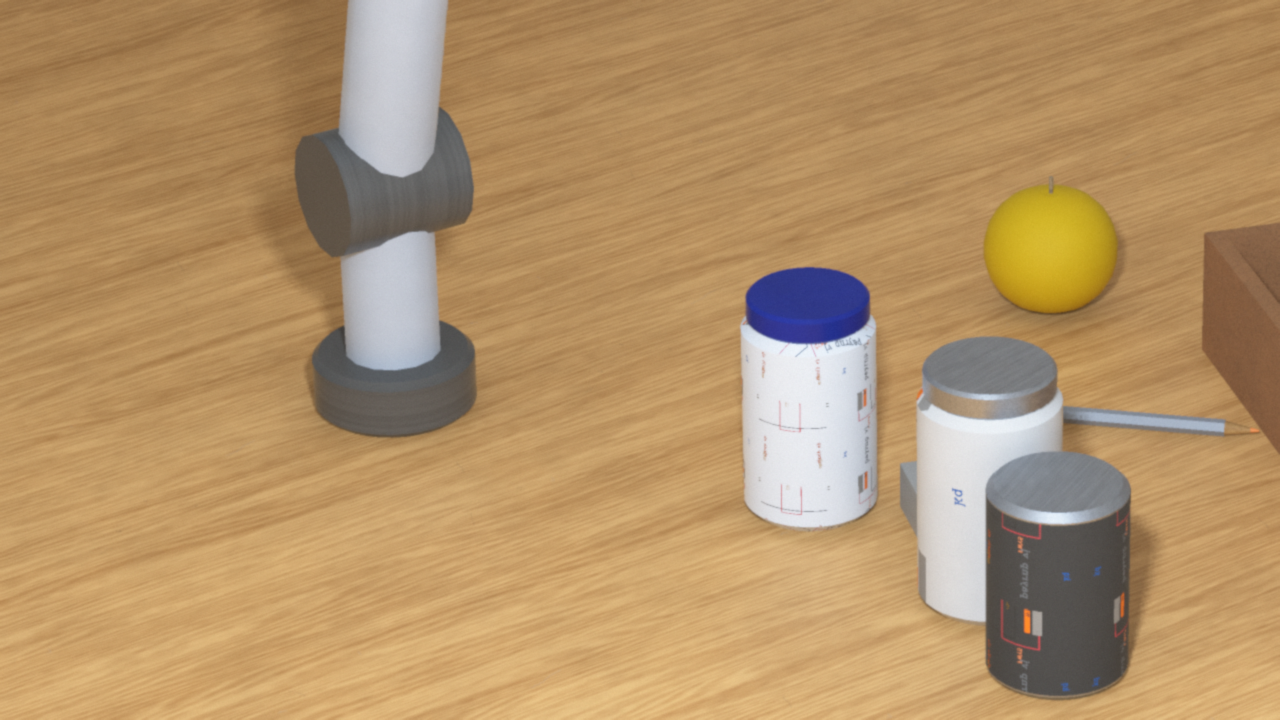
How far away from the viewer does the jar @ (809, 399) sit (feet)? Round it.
Estimated at 10 feet.

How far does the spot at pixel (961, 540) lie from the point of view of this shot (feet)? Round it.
It's about 9 feet away.

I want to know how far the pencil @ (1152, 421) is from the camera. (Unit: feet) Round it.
Its depth is about 10 feet.

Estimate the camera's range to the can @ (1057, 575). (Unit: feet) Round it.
Its depth is about 9 feet.

